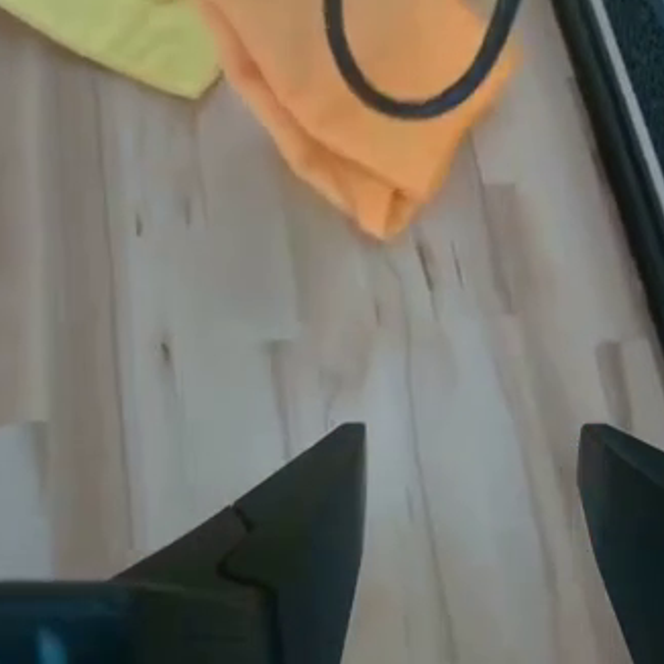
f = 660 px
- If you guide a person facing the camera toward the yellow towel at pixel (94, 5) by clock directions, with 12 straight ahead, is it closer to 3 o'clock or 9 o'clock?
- 3 o'clock.
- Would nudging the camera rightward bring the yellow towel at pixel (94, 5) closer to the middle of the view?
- No.
